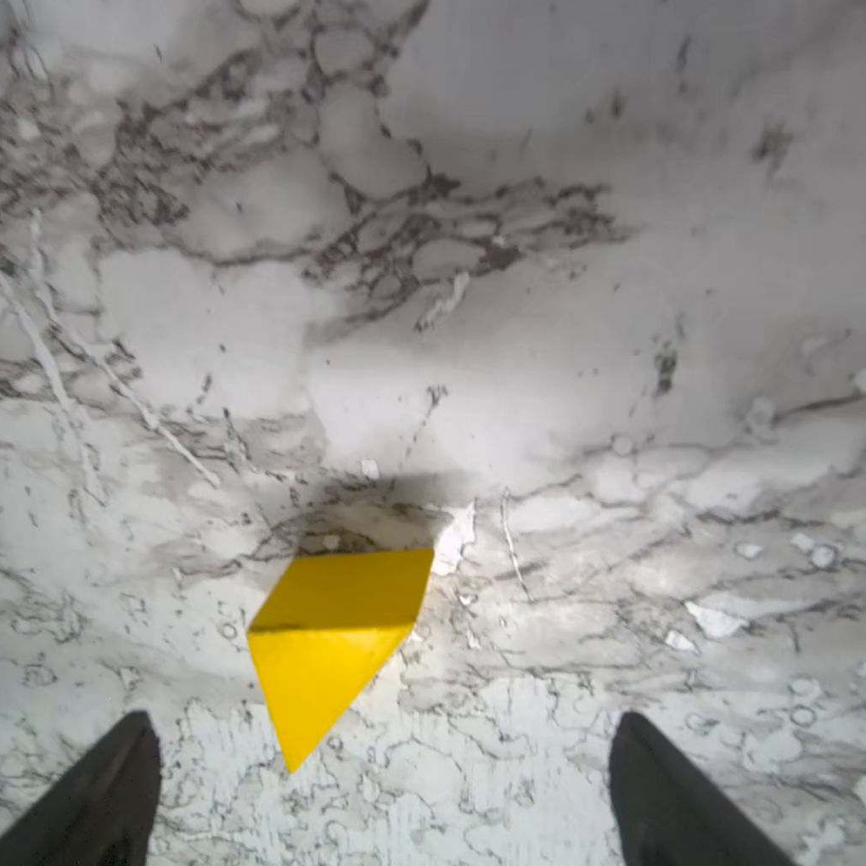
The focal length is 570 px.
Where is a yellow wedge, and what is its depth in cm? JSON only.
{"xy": [338, 632], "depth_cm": 12.5}
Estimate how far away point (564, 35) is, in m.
0.10
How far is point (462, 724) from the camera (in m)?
0.16
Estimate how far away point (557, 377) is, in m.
0.12
